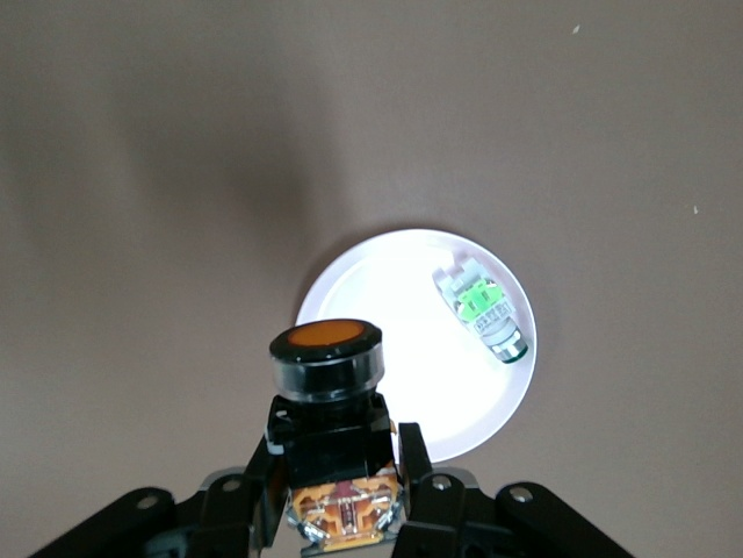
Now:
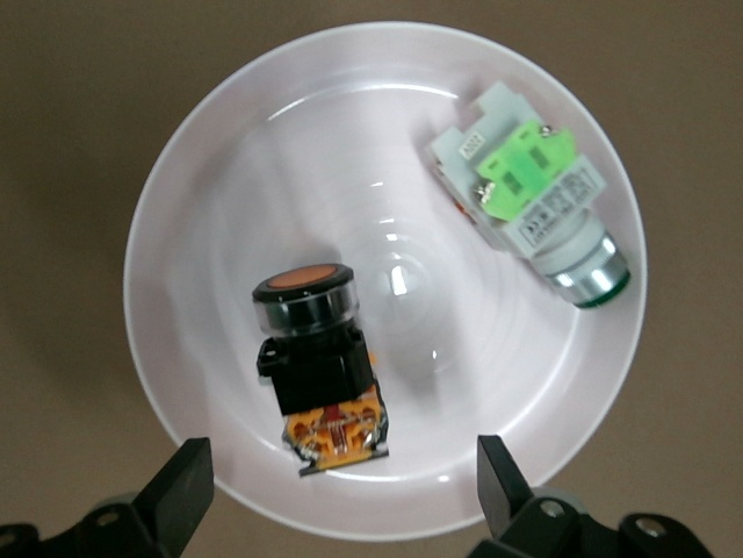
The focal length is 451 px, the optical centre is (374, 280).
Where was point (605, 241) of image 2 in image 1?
[515, 332]
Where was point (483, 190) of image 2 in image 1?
[459, 306]
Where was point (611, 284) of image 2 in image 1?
[517, 352]
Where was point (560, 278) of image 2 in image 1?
[494, 348]
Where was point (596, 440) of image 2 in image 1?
[513, 430]
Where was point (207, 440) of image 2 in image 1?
on the gripper
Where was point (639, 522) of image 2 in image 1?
on the gripper
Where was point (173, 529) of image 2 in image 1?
on the gripper
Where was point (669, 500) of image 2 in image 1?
[551, 468]
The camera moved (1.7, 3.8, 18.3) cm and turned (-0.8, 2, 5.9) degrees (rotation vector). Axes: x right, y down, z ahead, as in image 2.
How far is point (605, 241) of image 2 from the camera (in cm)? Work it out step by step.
Same point in image 1: (515, 332)
Lens distortion: small
With the camera's turn undone = (515, 332) rotated by (0.8, -2, -5.9) degrees = (502, 311)
Shift in x = 502 - 605 = -103 px
Pixels from centre = 502 - 374 = 128 px
Depth = (focal length × move right - pixels from centre × move ahead) / shift = (451 × 1.7 - 128 × 18.3) / (-103) = (766.7 - 2342.4) / (-103) = -1575.7 / (-103) = 15.3 cm
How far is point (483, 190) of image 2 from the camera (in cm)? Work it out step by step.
Same point in image 1: (459, 306)
Lens distortion: small
With the camera's turn undone = (459, 306) rotated by (0.8, -2, -5.9) degrees = (445, 292)
Shift in y = 292 - 190 = 102 px
Pixels from centre = 292 - 280 = 12 px
Depth = (focal length × move down - pixels from centre × move ahead) / shift = (451 × 3.8 - 12 × 18.3) / 102 = (1713.8 - 219.6) / 102 = 1494.2 / 102 = 14.6 cm
